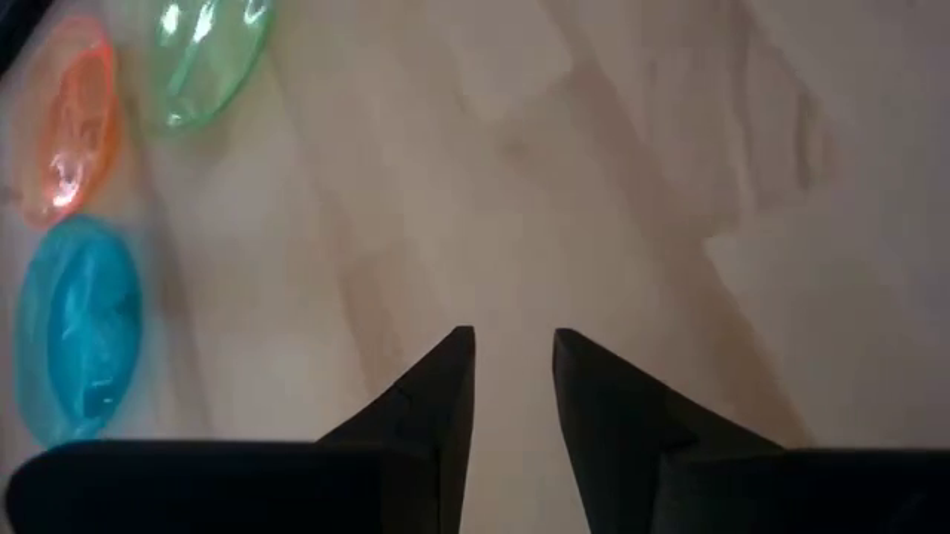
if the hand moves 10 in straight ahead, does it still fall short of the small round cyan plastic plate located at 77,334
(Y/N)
N

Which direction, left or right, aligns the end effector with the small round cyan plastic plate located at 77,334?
Left

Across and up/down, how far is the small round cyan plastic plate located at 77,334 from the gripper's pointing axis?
Left by 10.6 in / down by 3.4 in

